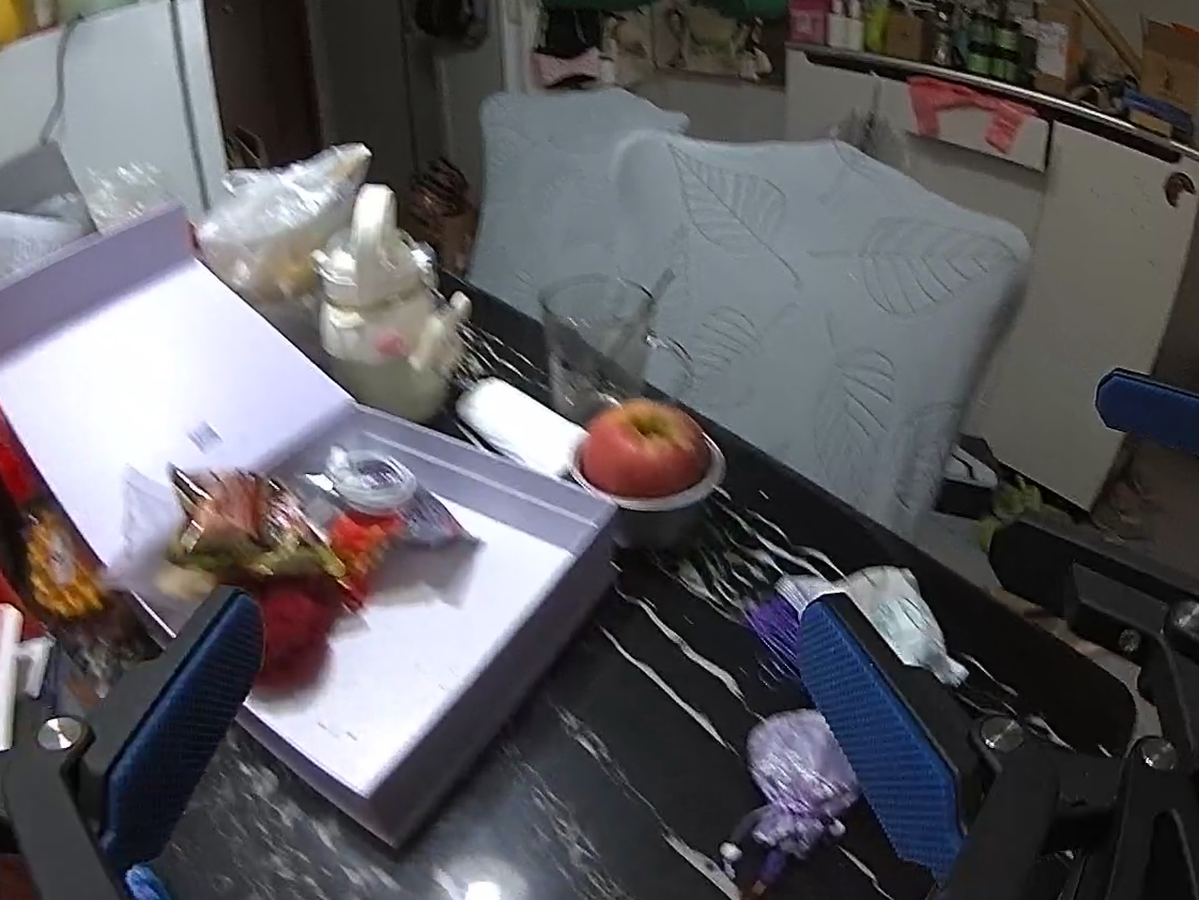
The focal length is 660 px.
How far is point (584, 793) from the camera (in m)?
0.282
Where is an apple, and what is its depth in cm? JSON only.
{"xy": [643, 448], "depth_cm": 38.5}
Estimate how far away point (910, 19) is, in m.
1.245
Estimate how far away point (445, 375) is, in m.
0.526
